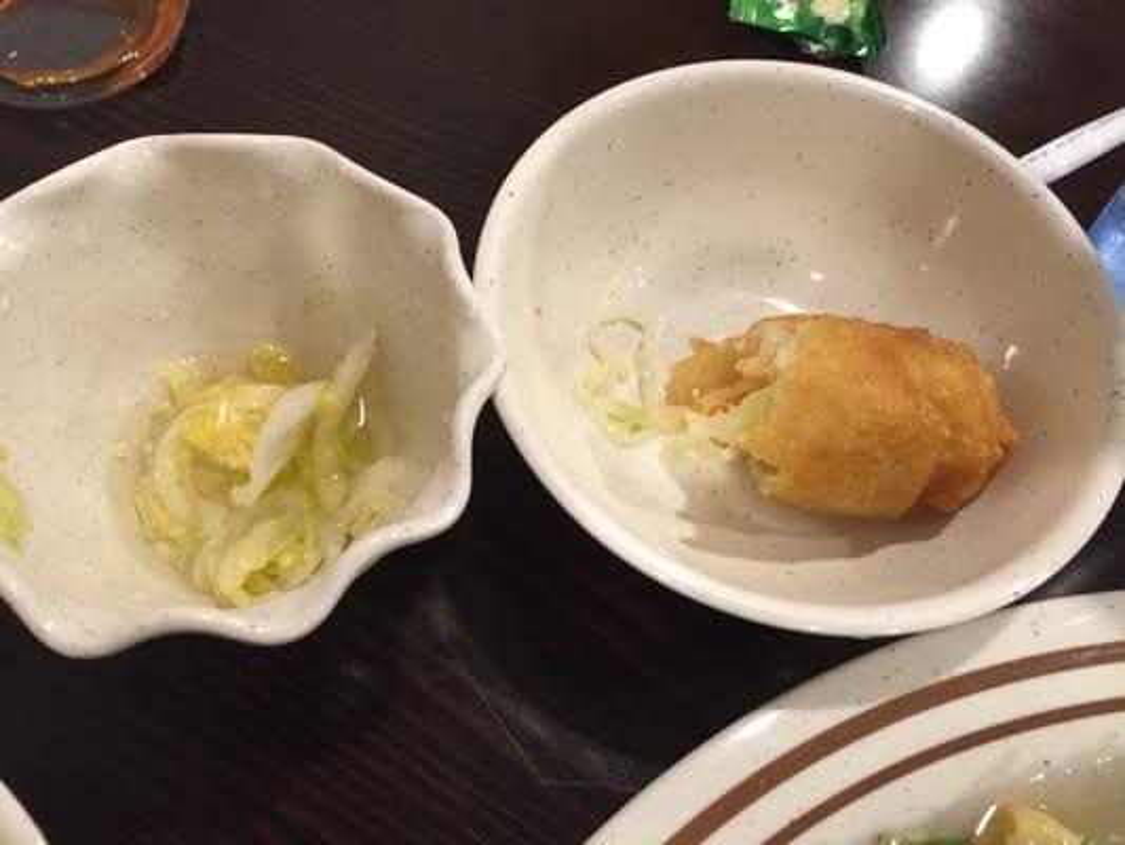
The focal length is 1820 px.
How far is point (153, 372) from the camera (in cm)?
38.5
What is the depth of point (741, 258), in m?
0.46
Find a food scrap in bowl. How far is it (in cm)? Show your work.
Location: (820, 412)
Edge pixels: (583, 379), (1018, 438)
Size in pixels = √((1018 - 583)² + (438 - 379)²) = 439 px
Physical size ≈ 9.5 cm
Depth = focal length × physical size / size in pixels = 1820 × 9.5 / 439 = 39.4 cm
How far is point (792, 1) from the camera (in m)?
0.48
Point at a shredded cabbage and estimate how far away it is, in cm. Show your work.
Location: (264, 472)
Edge pixels: (150, 539), (372, 408)
Size in pixels = √((372 - 150)² + (539 - 408)²) = 258 px
Physical size ≈ 5.2 cm
Depth = focal length × physical size / size in pixels = 1820 × 5.2 / 258 = 36.7 cm
